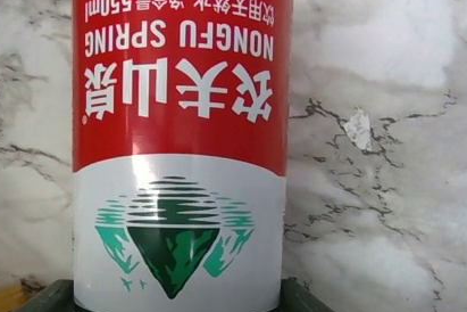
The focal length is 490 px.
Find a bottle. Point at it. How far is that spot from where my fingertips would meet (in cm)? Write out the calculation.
Where the fingertips would meet: pixel (175, 289), depth ~ 14.9 cm
Bottle: pixel (182, 14), depth ~ 11.4 cm
Forward = object depth - fingertip depth = 11.4 - 14.9 = -3.5 cm
Right of the fingertips ~ 0.3 cm
Down from the fingertips ~ -6.8 cm
Total distance = sqrt(forward**2 + right**2 + down**2) = sqrt((-3.5)**2 + 0.3**2 + (-6.8)**2) = 7.7 cm
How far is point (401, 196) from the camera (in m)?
0.162
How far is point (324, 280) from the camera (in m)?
0.169
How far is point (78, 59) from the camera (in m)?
0.129
